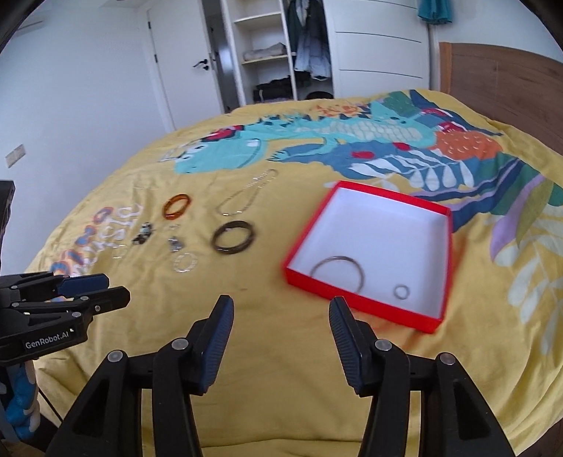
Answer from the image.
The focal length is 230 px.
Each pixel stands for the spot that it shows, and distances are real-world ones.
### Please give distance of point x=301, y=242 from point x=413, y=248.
Approximately 17.0 centimetres

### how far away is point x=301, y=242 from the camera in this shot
Approximately 30.5 centimetres

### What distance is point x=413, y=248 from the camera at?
Approximately 29.8 centimetres

